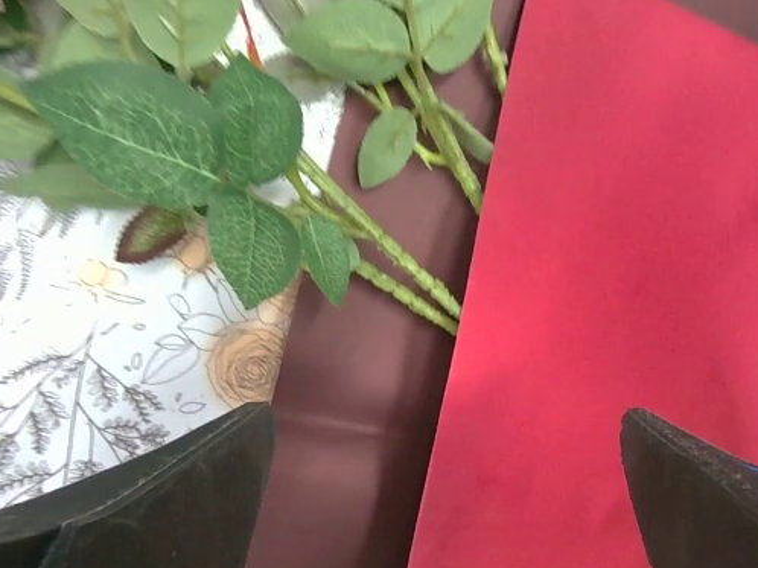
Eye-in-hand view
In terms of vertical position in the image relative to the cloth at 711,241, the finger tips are further down.
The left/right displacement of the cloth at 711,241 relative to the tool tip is 13.0 cm right.
